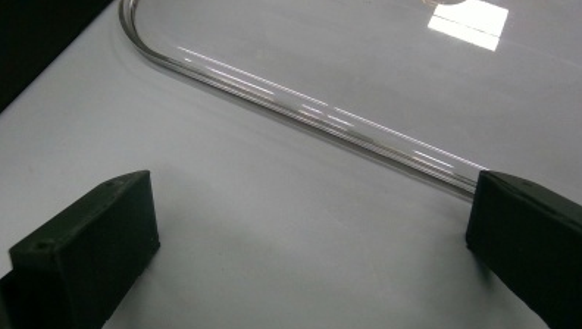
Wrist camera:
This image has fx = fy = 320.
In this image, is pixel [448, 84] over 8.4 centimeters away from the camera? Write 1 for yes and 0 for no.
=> 1
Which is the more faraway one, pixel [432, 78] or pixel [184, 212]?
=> pixel [432, 78]
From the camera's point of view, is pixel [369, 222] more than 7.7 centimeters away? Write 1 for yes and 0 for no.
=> 1
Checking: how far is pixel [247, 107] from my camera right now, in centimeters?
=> 15.7
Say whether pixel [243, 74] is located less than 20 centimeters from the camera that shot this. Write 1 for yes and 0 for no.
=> 1
